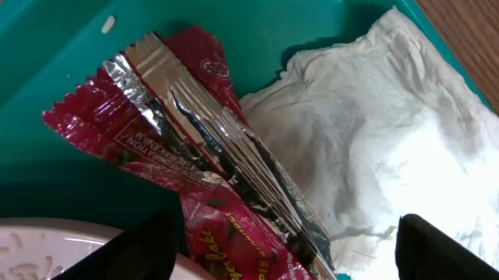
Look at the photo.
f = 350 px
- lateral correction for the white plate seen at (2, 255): Left
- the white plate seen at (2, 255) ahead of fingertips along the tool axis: 0.2 in
